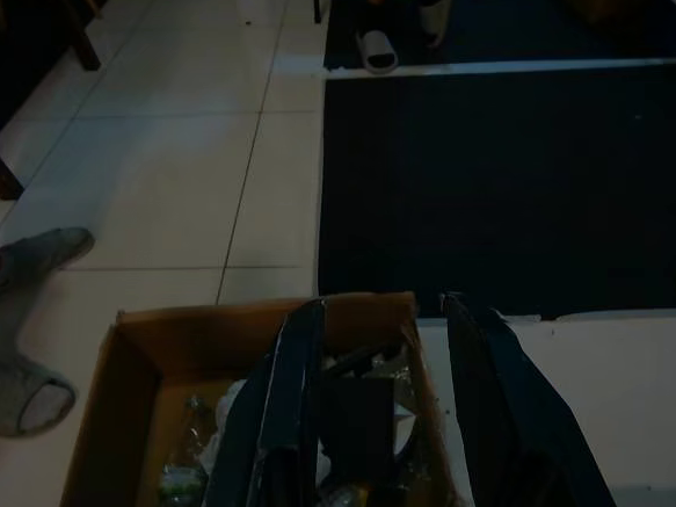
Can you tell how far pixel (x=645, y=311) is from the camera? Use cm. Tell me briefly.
The depth of pixel (x=645, y=311) is 85.3 cm.
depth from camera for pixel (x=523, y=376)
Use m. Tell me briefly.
Pixel (x=523, y=376) is at a depth of 0.077 m.
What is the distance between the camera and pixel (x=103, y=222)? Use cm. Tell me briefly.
Looking through the camera, pixel (x=103, y=222) is about 108.5 cm away.
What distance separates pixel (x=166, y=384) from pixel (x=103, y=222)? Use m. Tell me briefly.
Straight-line distance, pixel (x=166, y=384) to pixel (x=103, y=222): 0.472 m.
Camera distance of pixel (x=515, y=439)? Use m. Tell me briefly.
In this image, the depth of pixel (x=515, y=439) is roughly 0.068 m.
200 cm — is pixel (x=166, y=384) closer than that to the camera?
yes
